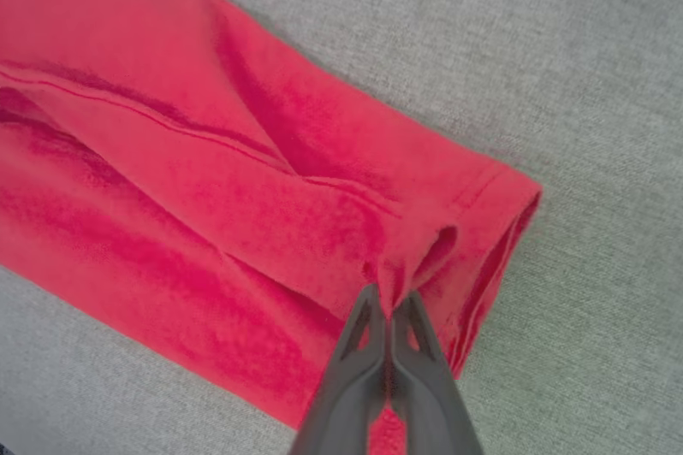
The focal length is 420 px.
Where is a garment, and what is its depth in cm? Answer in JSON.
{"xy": [179, 197], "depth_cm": 15.3}
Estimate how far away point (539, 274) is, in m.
0.145
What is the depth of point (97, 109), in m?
0.158
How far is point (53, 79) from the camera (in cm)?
16.3
